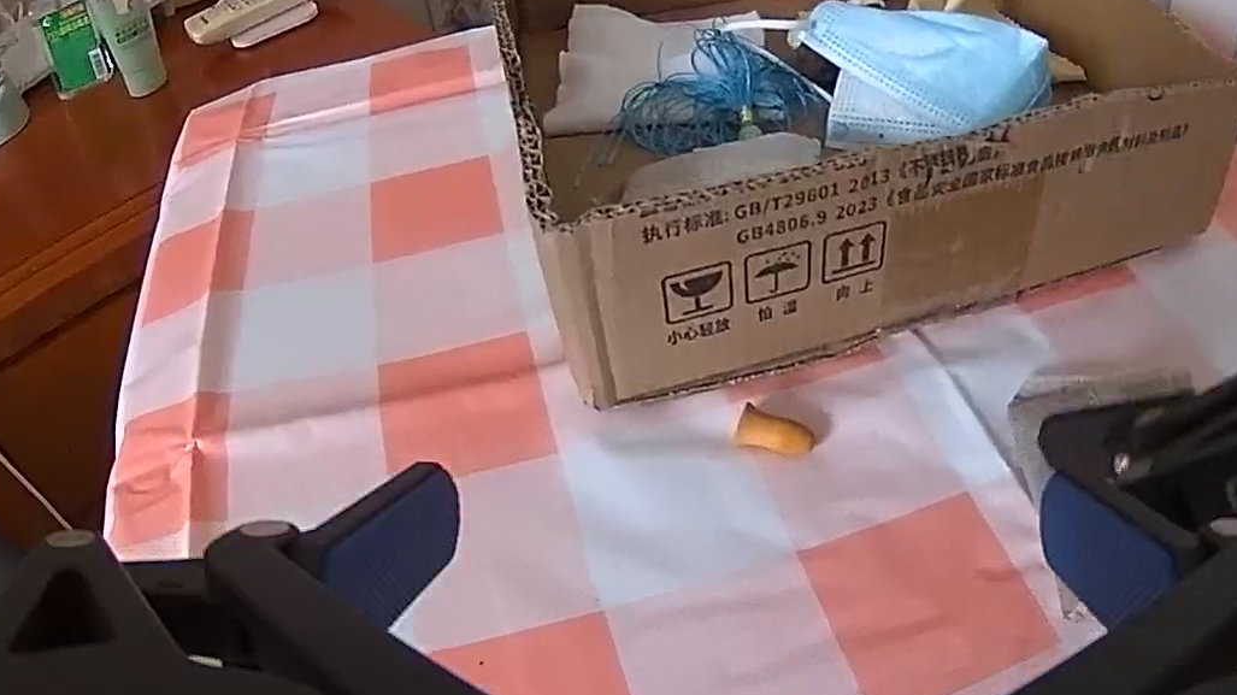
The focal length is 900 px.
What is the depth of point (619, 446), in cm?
27.0
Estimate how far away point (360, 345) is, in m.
0.300
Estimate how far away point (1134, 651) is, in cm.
7.0
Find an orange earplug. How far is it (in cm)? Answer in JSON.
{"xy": [776, 434], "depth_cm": 26.4}
